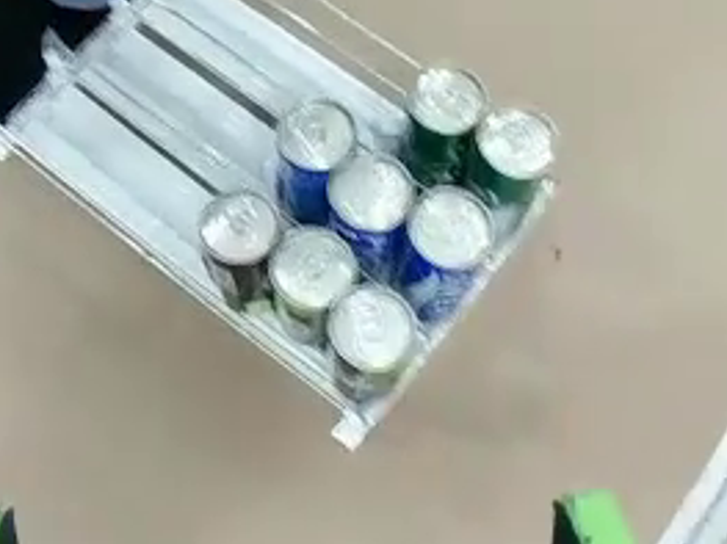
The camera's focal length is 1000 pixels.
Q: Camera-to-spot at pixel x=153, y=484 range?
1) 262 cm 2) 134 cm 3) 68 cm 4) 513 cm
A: 3) 68 cm
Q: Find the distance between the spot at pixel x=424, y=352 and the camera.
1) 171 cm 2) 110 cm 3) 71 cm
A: 3) 71 cm
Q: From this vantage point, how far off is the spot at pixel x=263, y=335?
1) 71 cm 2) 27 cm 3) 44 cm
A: 1) 71 cm
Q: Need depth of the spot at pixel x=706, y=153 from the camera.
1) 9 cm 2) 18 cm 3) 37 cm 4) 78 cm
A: 4) 78 cm
